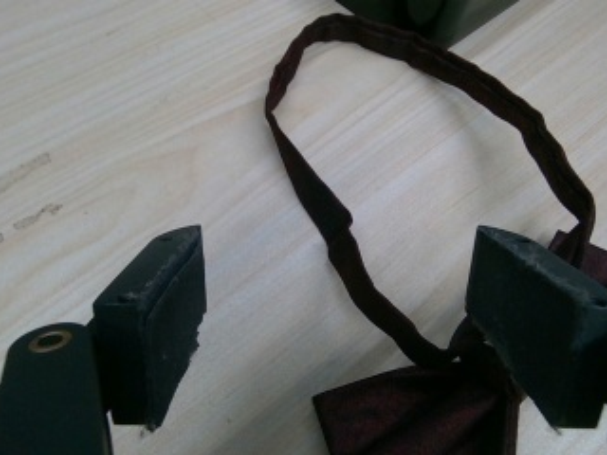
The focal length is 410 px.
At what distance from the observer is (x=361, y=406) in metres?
0.125

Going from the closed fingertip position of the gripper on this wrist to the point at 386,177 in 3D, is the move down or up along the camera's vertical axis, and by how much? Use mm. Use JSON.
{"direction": "up", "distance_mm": 27}

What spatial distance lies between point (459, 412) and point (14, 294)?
153 millimetres

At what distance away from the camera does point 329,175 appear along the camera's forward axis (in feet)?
0.553

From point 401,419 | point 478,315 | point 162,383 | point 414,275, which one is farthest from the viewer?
point 414,275

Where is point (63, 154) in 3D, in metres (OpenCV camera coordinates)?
(-0.102, -0.031, 0.172)

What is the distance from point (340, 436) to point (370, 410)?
12 millimetres

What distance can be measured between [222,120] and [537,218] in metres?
0.136

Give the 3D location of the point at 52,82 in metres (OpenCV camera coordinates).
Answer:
(-0.118, -0.068, 0.191)

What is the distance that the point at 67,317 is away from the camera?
5.47 inches

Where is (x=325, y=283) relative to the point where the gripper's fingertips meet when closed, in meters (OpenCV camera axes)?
(-0.002, 0.014, 0.034)

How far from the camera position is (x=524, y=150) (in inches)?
6.93

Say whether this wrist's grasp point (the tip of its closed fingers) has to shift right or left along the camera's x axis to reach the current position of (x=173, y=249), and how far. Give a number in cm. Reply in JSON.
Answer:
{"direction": "left", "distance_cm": 3.7}

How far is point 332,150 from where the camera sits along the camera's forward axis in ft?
0.572

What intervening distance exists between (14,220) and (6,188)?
0.055 ft

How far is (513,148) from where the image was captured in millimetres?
177

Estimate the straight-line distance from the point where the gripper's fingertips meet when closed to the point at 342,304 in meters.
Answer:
0.037

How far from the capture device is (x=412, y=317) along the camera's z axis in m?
0.142

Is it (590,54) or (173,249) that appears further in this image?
(590,54)

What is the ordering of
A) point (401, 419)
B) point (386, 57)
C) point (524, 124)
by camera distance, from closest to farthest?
point (401, 419)
point (524, 124)
point (386, 57)

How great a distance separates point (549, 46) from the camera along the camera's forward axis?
0.207 meters

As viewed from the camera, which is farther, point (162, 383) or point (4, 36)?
point (4, 36)

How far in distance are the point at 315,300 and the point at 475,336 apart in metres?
0.052

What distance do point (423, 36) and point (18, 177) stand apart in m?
0.191

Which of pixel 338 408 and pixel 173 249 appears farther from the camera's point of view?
pixel 338 408

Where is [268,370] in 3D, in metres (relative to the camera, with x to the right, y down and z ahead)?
(-0.011, 0.046, 0.133)

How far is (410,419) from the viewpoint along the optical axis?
0.124 metres
